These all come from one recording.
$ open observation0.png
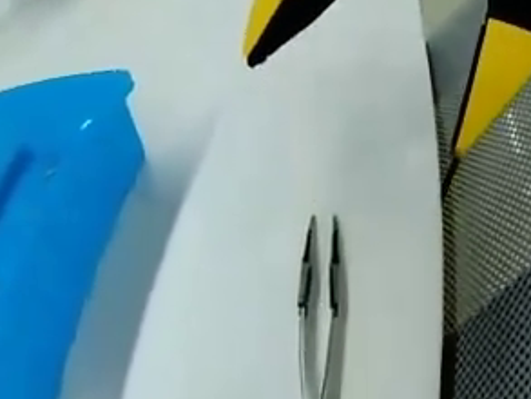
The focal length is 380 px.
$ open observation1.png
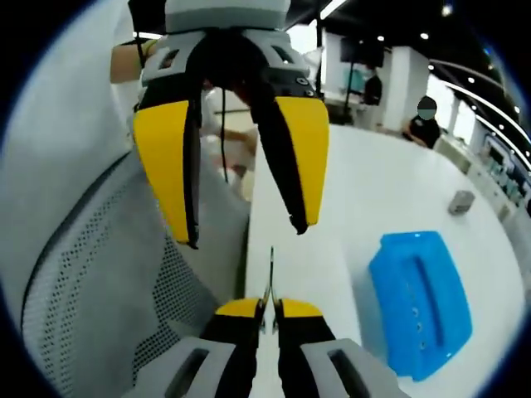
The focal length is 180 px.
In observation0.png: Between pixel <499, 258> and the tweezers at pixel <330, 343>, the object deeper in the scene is pixel <499, 258>.
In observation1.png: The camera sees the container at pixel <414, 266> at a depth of 18.3 cm.
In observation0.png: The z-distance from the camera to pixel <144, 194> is 19.3 cm.
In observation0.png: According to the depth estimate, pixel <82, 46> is 31.4 cm from the camera.
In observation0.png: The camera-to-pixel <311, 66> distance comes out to 25.1 cm.
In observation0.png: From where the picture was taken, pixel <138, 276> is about 16.5 cm away.
